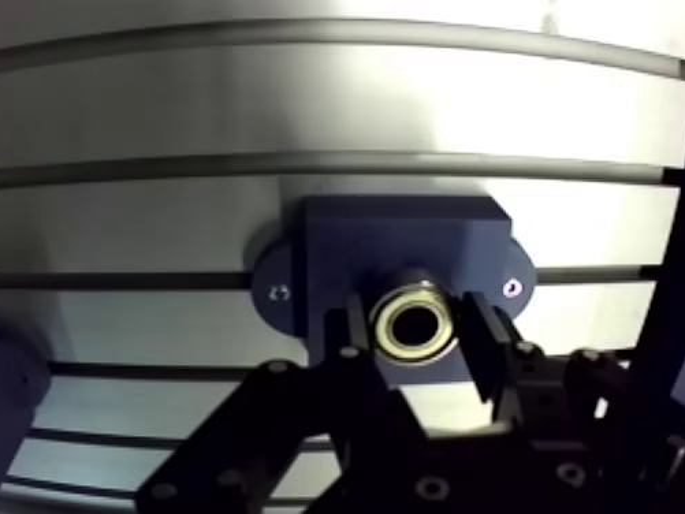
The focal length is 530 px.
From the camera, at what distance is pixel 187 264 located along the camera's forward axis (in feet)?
0.688

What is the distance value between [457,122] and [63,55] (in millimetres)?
155

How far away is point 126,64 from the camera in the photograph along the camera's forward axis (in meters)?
0.171

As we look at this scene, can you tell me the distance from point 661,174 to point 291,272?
178mm

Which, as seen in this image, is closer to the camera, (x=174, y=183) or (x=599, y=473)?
(x=599, y=473)

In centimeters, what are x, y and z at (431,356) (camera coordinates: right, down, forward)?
(3.1, 3.5, 18.1)

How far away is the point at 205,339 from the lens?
22.7 centimetres

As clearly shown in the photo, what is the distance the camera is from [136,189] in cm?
19.4

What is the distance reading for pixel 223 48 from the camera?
17.2 centimetres

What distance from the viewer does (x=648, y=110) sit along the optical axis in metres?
0.190

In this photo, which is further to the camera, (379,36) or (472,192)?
(472,192)

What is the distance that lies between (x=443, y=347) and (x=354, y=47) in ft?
0.363

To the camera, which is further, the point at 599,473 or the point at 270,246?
the point at 270,246

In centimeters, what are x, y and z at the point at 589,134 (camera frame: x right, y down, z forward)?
(10.2, -5.0, 19.4)

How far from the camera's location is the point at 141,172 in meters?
0.198

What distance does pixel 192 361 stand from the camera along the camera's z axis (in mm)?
232

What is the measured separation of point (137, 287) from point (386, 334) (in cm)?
11.2
